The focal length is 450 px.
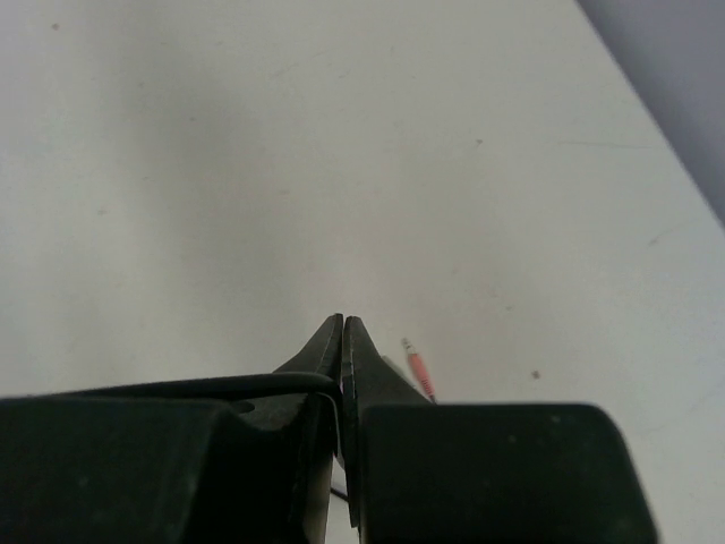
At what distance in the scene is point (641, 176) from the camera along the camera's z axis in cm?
38.9

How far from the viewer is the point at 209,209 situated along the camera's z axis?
1.219 feet

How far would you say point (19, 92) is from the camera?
39.8 centimetres

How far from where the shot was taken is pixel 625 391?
338 mm

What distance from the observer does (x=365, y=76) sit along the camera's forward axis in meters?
0.411

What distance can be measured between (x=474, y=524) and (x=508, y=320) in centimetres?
34.0

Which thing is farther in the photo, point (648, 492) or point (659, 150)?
point (659, 150)

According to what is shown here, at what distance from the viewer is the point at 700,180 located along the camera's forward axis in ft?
1.308

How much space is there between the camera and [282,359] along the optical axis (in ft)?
1.112

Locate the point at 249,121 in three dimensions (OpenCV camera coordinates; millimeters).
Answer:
(-101, -140, 395)

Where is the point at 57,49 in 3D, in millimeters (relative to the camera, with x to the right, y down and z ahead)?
(-287, -215, 412)

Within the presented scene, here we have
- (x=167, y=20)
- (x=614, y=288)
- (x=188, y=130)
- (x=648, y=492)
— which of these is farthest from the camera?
(x=167, y=20)

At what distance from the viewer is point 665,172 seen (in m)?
0.390

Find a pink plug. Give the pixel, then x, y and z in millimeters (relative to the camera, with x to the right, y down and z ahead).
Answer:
(418, 372), at (42, 71, 338)

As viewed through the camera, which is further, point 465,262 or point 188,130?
point 188,130

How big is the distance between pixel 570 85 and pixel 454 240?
197 millimetres

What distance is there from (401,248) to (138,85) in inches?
11.21

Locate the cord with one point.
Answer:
[216, 388]

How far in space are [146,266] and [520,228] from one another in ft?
1.016
